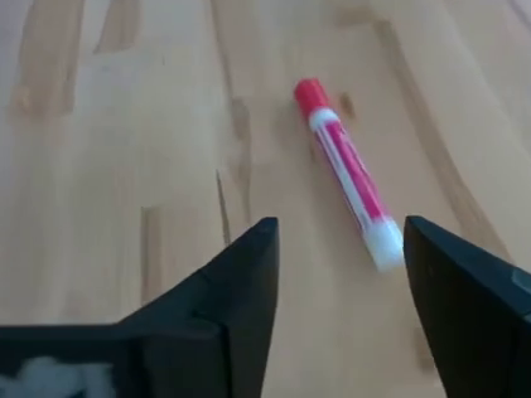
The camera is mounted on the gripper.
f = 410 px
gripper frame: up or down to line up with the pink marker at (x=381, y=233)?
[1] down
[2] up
1

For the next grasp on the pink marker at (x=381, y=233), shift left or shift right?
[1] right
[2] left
1

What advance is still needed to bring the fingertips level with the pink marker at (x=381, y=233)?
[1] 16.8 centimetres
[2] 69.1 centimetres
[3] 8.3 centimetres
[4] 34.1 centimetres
3

